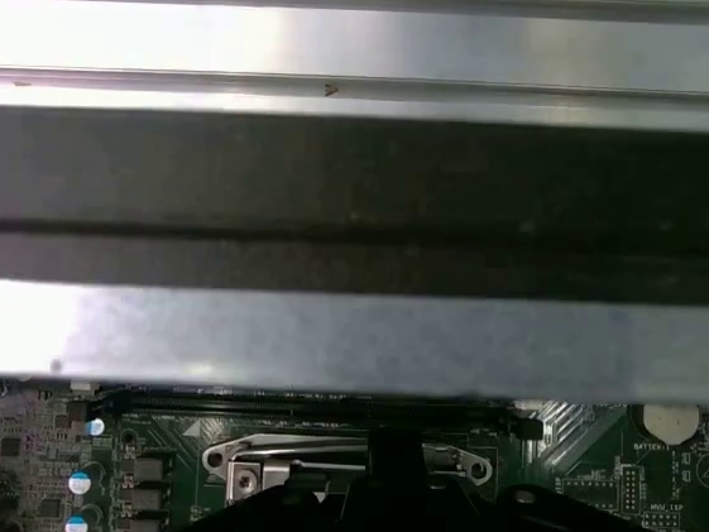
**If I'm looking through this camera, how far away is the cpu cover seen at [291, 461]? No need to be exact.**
18 cm.

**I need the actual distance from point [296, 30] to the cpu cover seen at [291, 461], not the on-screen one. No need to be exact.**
17 cm.

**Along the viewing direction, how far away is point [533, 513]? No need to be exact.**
10 cm.

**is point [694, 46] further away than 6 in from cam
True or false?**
True.

